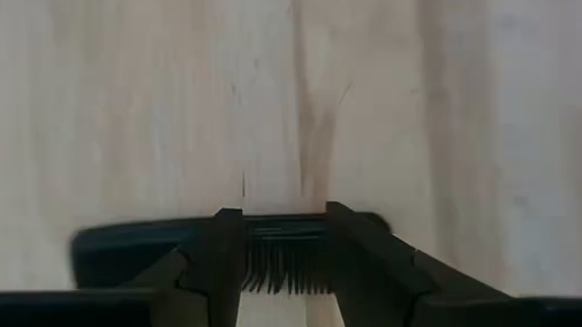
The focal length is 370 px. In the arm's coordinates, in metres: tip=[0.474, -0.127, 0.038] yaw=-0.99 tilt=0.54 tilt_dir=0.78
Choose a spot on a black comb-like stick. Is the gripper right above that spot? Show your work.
Black comb-like stick: pixel (272, 249)
Spot straight below the gripper: (285, 215)
Gap right in the picture ~ -0.005 m
Gap up in the picture ~ -0.013 m
Picture right, in the arm's axes = (cos(yaw), sin(yaw)) = (cos(-0.99), sin(-0.99)) = (0.549, -0.836)
Picture up, in the arm's axes = (-sin(yaw), cos(yaw)) = (0.836, 0.549)
Move = gap right * picture right + gap up * picture up = -0.005 * (0.549, -0.836) + (-0.013) * (0.836, 0.549) = (-0.014, -0.003) m
New position = tip + move = (0.474, -0.127) + (-0.014, -0.003) = (0.460, -0.130) m
Distance to move = sqrt((-0.014)**2 + (-0.003)**2) = 0.014 m
Lined up (within 0.02 m)? 0.014 < 0.02, so yes
